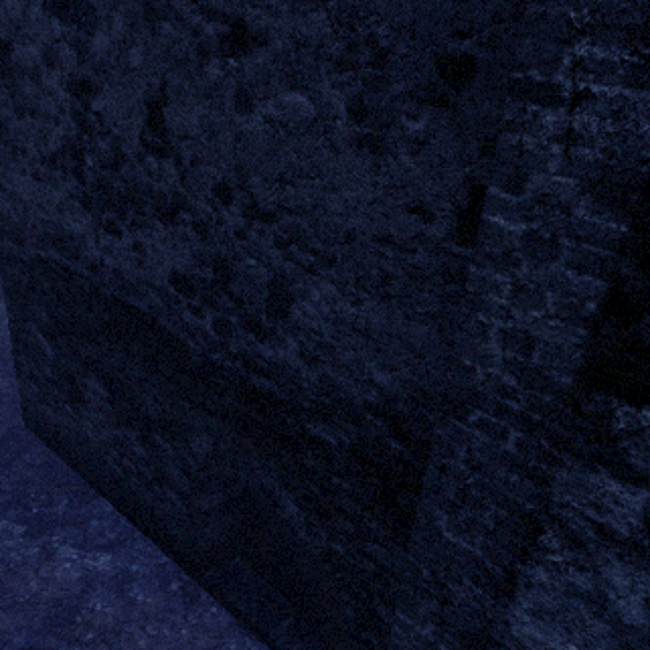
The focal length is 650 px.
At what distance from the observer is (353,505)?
12.7 ft

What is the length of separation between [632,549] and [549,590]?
1.18 feet

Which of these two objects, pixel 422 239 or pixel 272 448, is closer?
pixel 422 239

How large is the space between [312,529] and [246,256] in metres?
1.83

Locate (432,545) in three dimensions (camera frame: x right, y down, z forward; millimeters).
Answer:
(419, 860, 2388)

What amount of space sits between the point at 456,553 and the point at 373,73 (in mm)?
2123

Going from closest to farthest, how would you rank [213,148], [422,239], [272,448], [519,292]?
1. [519,292]
2. [422,239]
3. [213,148]
4. [272,448]

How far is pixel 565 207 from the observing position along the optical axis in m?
1.80

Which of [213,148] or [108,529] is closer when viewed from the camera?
[213,148]

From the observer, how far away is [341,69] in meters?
3.22

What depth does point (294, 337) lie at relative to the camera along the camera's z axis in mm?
3894

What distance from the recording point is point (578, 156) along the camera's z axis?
176 centimetres

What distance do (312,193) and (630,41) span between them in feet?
6.75

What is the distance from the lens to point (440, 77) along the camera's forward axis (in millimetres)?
2850

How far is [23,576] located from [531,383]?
17.4 ft

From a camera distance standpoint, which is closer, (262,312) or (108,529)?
(262,312)

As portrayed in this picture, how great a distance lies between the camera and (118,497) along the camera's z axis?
639cm

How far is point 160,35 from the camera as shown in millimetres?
4153

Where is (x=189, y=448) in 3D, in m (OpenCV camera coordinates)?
(-1.07, 1.01, 5.13)

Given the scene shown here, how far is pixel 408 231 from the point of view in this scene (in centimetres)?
313

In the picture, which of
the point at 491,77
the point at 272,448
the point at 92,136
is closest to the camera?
the point at 491,77

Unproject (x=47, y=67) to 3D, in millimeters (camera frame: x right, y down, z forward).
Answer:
(-2050, -1860, 5301)

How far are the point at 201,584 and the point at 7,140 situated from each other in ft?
14.1
